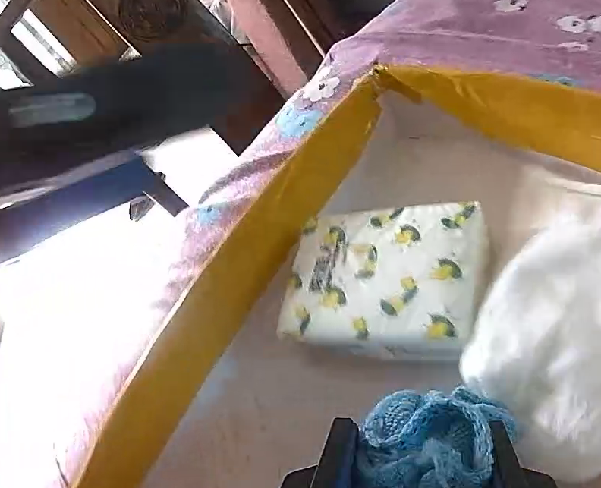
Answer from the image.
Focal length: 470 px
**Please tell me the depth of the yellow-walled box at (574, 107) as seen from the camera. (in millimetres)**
144 millimetres

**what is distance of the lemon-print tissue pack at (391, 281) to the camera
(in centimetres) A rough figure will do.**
15 centimetres

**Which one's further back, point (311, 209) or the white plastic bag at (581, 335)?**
point (311, 209)

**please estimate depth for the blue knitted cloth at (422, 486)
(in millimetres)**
97 millimetres

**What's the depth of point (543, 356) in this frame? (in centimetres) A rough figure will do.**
11 centimetres

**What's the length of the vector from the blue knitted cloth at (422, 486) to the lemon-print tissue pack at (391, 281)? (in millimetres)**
73 millimetres

